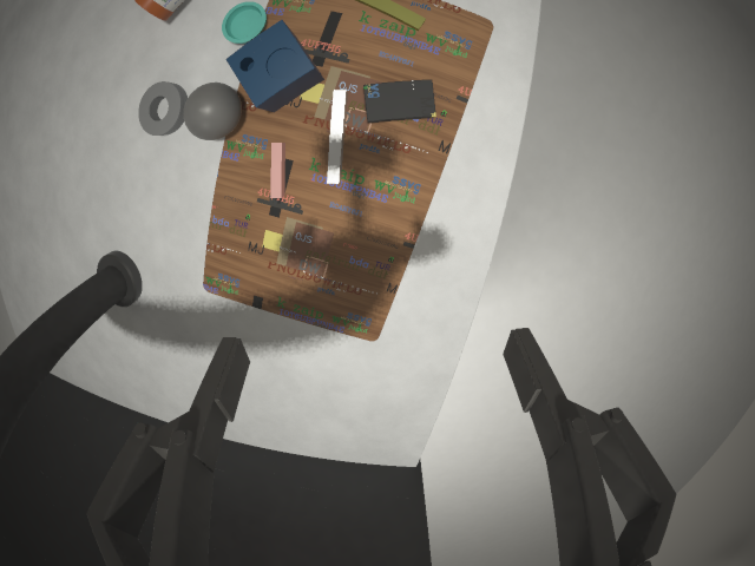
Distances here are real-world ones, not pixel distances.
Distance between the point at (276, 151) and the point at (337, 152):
7.1 centimetres
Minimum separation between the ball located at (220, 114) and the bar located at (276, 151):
4.6 centimetres
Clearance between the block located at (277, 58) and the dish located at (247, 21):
2.6 centimetres
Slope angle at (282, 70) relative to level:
1 degree
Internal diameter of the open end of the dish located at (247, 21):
4.6 centimetres
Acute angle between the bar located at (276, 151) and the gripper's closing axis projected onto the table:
84 degrees
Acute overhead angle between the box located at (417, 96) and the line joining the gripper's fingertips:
5 degrees
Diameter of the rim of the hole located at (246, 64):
1.5 centimetres
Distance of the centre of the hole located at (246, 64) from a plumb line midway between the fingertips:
20.2 centimetres
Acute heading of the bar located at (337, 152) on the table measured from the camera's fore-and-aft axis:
5 degrees
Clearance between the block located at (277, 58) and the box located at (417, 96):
4.5 centimetres
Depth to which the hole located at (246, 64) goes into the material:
2.1 centimetres
